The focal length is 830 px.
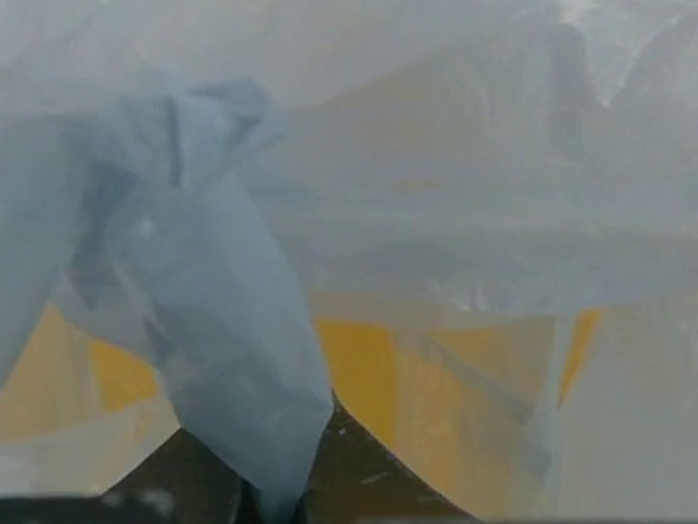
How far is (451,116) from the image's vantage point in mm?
173

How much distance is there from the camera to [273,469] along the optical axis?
88 millimetres

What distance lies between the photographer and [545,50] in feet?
0.582

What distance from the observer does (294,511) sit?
75 millimetres

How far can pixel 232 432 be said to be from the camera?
0.096 meters

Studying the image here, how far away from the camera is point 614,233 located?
18.4 cm
